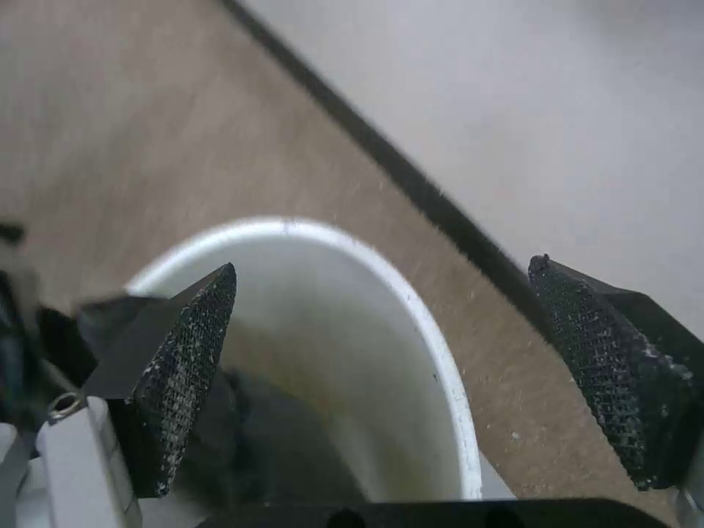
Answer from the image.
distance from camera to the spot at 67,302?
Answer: Approximately 0.589m.
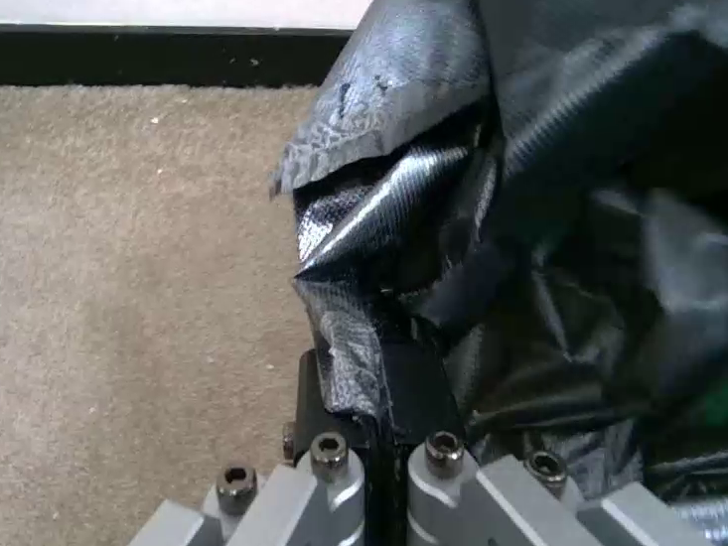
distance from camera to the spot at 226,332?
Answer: Approximately 0.393m.
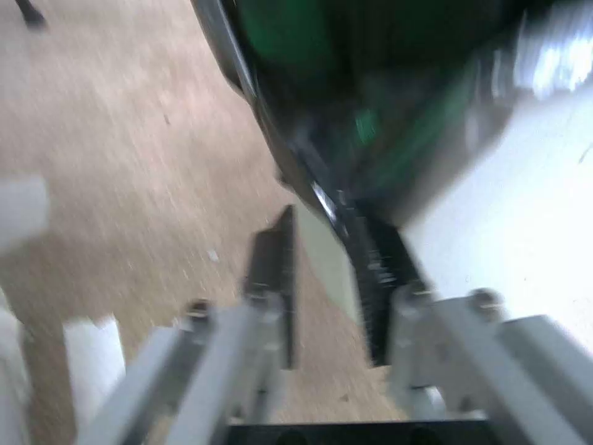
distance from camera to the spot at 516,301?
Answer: Approximately 0.472m.
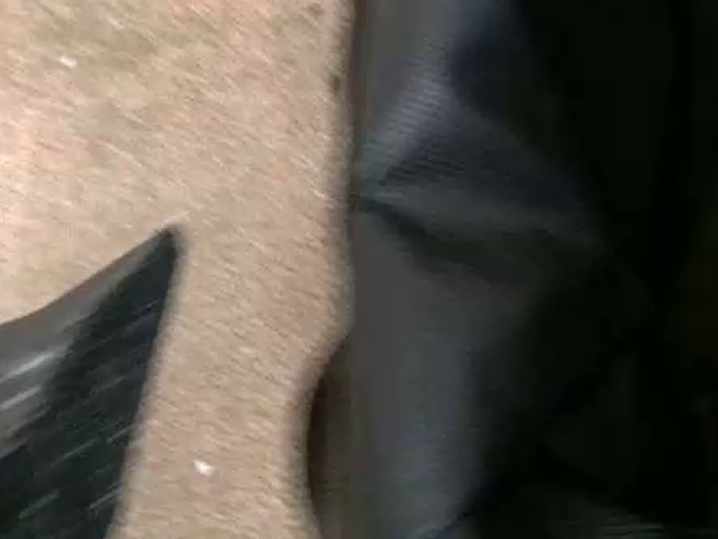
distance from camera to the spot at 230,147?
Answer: Approximately 0.412m.
